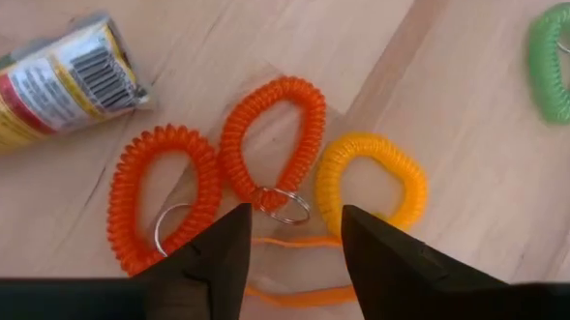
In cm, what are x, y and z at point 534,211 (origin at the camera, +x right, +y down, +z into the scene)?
(12.9, 2.7, 16.6)

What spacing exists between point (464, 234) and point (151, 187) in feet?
0.486

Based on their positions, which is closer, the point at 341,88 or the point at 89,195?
the point at 89,195

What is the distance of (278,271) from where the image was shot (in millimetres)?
137

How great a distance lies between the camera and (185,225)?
0.402ft

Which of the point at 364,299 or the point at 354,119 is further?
the point at 354,119

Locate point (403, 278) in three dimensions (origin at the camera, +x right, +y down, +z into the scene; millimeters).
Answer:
(26, 26, 69)

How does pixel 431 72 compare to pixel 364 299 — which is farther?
pixel 431 72

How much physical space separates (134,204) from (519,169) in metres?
0.184

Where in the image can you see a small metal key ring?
(281,204)

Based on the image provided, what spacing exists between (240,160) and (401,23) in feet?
0.324

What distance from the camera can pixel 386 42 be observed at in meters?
0.147

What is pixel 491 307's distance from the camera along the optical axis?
46 mm

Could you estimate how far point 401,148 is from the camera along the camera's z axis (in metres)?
0.149

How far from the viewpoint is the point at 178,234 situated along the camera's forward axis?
0.400ft

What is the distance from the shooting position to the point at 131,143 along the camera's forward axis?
12.4cm

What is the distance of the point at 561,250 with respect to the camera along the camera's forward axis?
16.9 centimetres

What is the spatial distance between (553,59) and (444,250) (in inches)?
4.29
